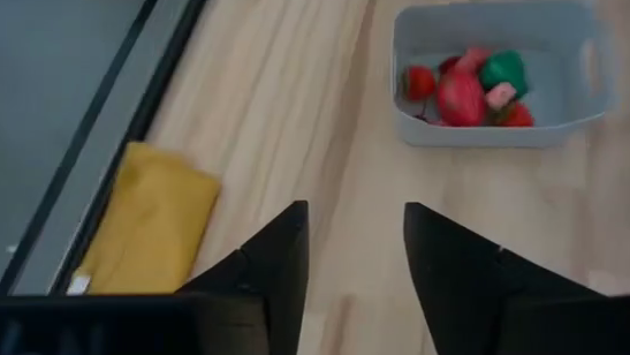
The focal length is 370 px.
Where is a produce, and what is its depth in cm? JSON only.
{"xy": [465, 91], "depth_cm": 39.9}
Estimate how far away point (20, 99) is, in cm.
182.1
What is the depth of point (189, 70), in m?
0.529
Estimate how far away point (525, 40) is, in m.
0.429
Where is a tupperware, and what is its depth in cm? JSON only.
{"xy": [493, 135], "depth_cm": 37.6}
